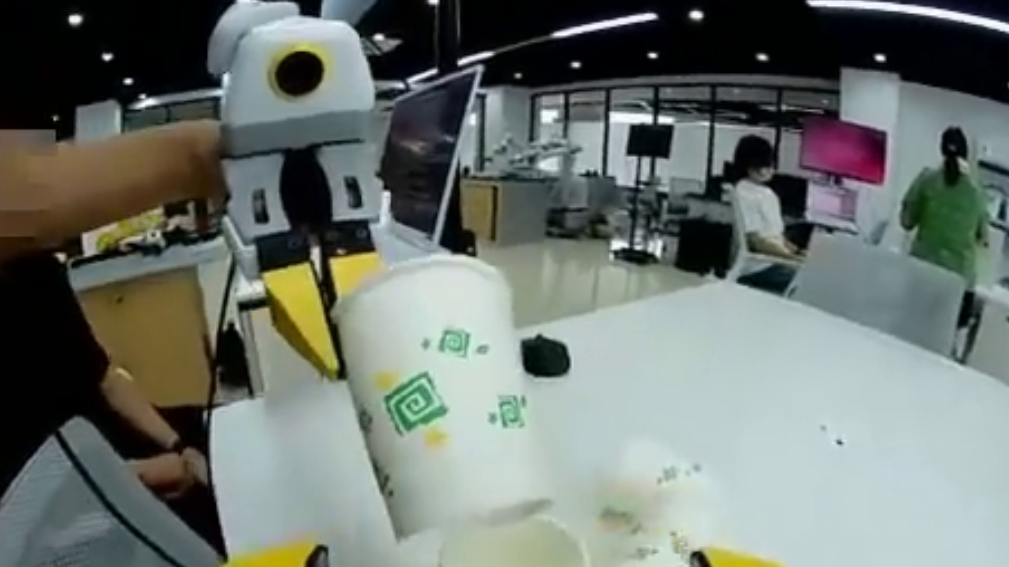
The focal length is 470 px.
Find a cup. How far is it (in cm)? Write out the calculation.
Position in the image: (425, 327)
Edges: (413, 263), (464, 521)
Apparent span = √((464 - 413)² + (521 - 263)²) = 263 px
True span ≈ 8.0 cm
Distance from the camera = focal length × true span / apparent span = 470 × 8.0 / 263 = 14.3 cm
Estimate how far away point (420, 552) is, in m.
0.327
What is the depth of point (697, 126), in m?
4.986
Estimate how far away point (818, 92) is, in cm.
396.2
